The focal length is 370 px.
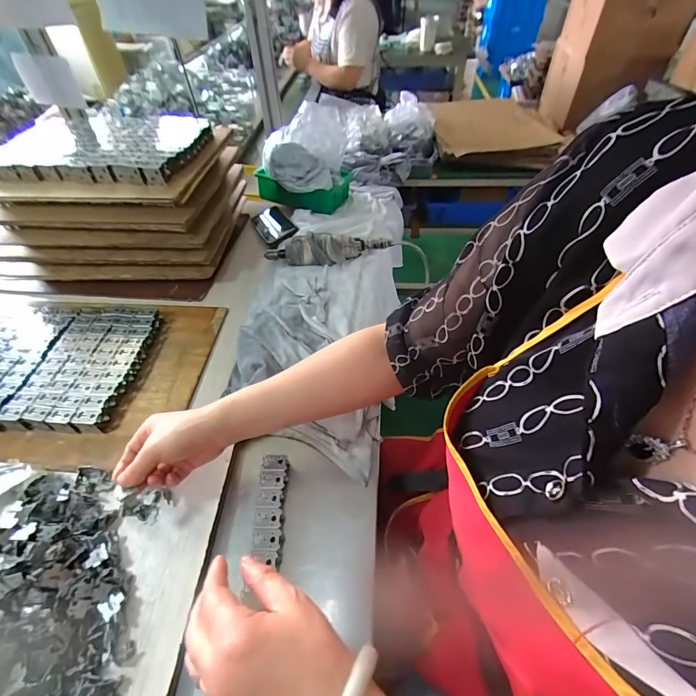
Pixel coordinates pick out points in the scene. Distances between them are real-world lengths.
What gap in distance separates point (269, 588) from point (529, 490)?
20.4cm

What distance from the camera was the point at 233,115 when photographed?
1365mm

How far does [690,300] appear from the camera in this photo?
149mm

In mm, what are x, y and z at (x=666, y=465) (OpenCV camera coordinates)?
(133, 49, 158)

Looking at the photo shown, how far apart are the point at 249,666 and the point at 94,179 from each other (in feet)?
2.284

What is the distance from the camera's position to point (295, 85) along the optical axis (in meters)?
1.993

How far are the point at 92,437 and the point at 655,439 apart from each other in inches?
24.04

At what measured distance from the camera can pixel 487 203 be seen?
118.5 cm

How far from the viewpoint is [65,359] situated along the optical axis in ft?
1.873

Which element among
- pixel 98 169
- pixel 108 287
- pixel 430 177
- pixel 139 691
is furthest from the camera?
pixel 430 177

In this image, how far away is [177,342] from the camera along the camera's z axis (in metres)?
0.633

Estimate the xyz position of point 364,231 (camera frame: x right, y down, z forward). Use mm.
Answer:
(34, -241, 760)

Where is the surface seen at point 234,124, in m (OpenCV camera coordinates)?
(-0.414, -0.812, 1.321)

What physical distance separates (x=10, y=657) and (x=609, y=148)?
1.983 ft

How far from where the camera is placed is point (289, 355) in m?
0.541

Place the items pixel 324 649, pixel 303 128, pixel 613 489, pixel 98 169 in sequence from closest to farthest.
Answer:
pixel 613 489 → pixel 324 649 → pixel 98 169 → pixel 303 128

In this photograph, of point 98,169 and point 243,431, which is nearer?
point 243,431

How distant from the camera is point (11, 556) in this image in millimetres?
388

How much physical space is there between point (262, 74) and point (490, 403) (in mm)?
1345

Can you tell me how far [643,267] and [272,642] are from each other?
0.294m

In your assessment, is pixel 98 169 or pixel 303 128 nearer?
pixel 98 169

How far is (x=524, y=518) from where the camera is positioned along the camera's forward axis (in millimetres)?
196

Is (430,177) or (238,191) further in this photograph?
(430,177)
